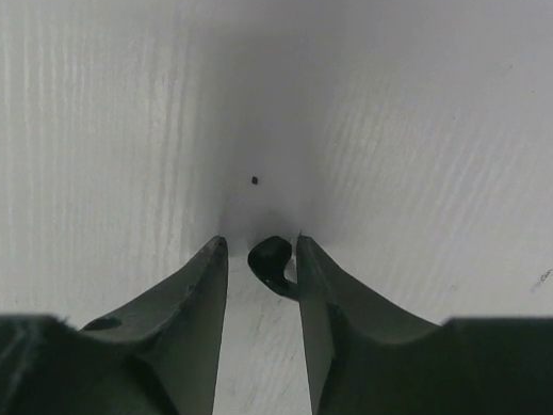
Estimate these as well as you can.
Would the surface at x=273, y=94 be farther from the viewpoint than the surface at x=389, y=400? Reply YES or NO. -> YES.
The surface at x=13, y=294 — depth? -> About 15.9 cm.
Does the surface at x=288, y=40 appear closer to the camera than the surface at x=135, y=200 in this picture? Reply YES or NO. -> YES.
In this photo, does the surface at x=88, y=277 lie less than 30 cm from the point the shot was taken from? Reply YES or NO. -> YES.
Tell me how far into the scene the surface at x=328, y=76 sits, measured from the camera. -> About 12.7 cm.
